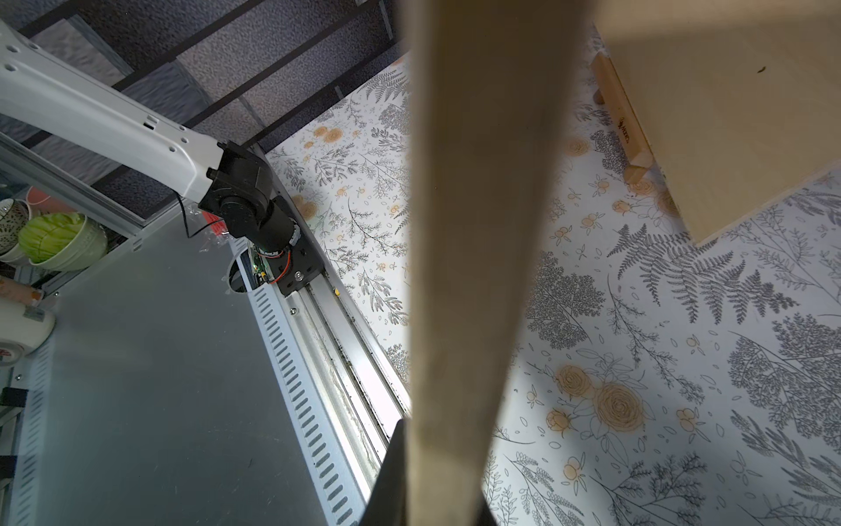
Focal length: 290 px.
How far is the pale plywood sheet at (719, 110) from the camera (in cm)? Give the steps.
Actual size ~ 18.8 cm
Edge pixels: (718, 27), (721, 232)
Apparent size = sqrt((721 - 718)**2 + (232 - 27)**2) = 205 px
Distance from the camera = focal length * actual size / apparent size = 290 * 18.8 / 205 = 26.6 cm
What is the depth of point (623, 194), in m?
0.374
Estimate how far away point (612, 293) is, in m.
0.322
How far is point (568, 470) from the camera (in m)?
0.261
